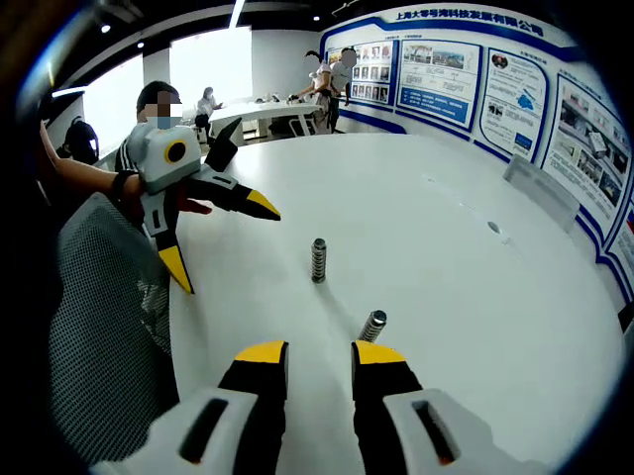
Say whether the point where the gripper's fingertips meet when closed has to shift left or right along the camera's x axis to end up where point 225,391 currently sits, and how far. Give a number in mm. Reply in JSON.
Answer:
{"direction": "left", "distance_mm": 38}

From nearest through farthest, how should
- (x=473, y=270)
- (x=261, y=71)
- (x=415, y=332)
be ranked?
(x=415, y=332) < (x=473, y=270) < (x=261, y=71)

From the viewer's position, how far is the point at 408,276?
25.4cm

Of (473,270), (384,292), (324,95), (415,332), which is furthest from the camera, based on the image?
(324,95)

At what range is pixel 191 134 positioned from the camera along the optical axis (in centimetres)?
16.7

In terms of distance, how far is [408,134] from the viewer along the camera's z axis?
227.5cm

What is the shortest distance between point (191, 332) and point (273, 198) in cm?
27.7

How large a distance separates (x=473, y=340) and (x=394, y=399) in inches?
8.41

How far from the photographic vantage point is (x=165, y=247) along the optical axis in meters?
0.16

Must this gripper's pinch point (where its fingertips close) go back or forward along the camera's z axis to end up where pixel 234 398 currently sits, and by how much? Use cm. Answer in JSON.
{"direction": "back", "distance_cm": 7.2}

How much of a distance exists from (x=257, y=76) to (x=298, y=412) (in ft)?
15.27

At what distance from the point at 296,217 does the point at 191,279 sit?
19.0 cm

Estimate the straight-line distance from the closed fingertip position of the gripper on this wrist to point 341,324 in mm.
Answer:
86

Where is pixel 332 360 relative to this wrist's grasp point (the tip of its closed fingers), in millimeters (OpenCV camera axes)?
(7, 49, 52)

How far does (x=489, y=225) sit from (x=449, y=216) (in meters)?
0.12

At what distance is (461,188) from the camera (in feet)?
1.56

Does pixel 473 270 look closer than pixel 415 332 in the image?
No

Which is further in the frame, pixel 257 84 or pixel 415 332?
pixel 257 84

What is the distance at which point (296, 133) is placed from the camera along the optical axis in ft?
6.92

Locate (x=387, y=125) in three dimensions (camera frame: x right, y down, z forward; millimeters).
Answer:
(961, -1701, 2528)

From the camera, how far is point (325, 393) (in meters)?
0.15

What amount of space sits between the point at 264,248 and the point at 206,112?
368.5 cm

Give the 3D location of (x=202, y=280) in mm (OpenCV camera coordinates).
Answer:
(-152, 47, 238)

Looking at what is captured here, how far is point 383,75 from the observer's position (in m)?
2.13

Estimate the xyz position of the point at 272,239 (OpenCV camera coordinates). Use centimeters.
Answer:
(-6.9, -0.6, 29.7)

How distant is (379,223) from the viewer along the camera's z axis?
0.34m

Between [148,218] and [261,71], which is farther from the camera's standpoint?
[261,71]
